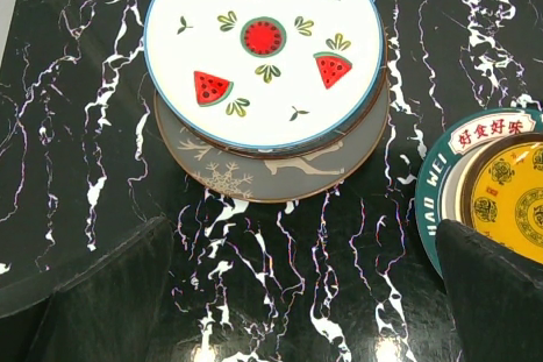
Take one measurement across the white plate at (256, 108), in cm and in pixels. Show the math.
Physical size ~ 20.5 cm
Edges: (144, 43), (381, 43)
Apparent size = 381 - 144 = 237 px
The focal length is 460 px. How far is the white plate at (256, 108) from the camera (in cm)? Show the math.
Depth = focal length * physical size / apparent size = 460 * 20.5 / 237 = 39.8 cm
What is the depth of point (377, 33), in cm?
40.2
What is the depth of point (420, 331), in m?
0.38
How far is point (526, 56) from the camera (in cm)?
47.3
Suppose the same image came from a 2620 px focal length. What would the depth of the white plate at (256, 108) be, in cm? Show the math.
Depth = focal length * physical size / apparent size = 2620 * 20.5 / 237 = 226.6 cm
